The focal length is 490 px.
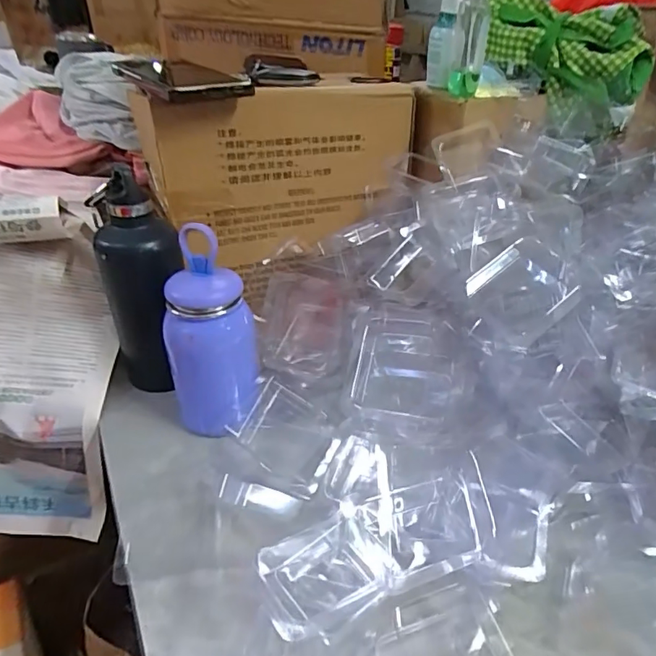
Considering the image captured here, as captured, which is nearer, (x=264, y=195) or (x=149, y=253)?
(x=149, y=253)

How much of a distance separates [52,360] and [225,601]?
30.8 cm

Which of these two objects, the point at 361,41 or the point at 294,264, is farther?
the point at 361,41

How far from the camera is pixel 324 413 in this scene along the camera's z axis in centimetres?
46.0

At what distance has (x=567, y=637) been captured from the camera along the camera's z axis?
0.32m

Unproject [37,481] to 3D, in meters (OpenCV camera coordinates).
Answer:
(-0.286, 0.153, 0.541)

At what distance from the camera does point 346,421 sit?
1.490 ft

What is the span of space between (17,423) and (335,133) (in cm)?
42.7

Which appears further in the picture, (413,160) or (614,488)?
(413,160)

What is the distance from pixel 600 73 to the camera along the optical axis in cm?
51.6

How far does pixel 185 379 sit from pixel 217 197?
195mm

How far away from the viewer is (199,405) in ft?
1.55

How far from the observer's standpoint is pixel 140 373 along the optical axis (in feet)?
1.77

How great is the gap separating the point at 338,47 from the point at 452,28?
0.763 feet

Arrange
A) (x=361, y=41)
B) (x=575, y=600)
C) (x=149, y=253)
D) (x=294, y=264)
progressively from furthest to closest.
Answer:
(x=361, y=41), (x=294, y=264), (x=149, y=253), (x=575, y=600)

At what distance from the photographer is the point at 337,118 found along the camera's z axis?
53.1 centimetres

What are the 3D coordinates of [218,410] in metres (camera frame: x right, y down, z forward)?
(-0.098, 0.076, 0.475)

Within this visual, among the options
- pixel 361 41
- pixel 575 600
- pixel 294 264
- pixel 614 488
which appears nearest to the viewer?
pixel 575 600

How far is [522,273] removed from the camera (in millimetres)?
423

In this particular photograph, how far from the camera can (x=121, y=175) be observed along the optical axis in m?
0.45

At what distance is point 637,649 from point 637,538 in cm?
7.5

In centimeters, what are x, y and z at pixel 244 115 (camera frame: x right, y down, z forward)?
(-7.8, -20.9, 48.8)

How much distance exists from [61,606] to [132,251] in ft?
1.83
